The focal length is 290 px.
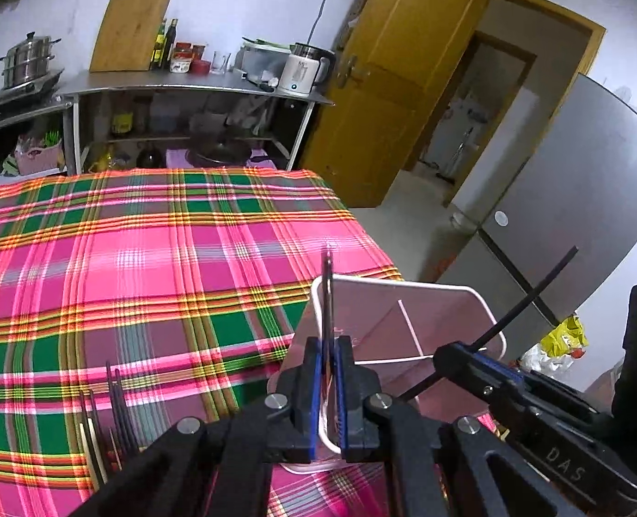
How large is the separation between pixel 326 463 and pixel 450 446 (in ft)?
0.56

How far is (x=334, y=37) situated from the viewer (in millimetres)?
1307

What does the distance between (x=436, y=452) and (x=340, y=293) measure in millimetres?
119

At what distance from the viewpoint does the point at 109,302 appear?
22.6 centimetres

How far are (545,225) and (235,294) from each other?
0.97 metres

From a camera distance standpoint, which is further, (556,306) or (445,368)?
(556,306)

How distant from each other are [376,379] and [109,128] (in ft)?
4.85

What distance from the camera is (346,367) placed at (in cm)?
9.5

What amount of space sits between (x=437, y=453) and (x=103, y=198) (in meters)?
0.46

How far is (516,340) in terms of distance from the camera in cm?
84.8

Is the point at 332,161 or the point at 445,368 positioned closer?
the point at 445,368

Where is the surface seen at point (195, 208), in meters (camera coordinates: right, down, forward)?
(-0.177, -0.074, 0.380)

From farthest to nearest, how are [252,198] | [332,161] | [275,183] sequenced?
[332,161] > [275,183] > [252,198]

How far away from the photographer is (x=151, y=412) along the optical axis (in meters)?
0.18

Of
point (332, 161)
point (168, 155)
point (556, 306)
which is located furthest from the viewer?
point (332, 161)

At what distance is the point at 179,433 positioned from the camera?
0.199 feet

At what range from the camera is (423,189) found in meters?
2.95

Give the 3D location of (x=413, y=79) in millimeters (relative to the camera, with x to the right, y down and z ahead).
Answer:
(541, -1055, 1362)

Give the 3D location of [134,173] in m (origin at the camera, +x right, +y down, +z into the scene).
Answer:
(-0.306, -0.144, 0.387)

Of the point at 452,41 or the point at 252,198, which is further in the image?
the point at 452,41

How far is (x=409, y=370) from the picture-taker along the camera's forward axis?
0.17m

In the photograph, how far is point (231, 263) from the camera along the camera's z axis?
0.33 meters

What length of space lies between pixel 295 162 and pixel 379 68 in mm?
705
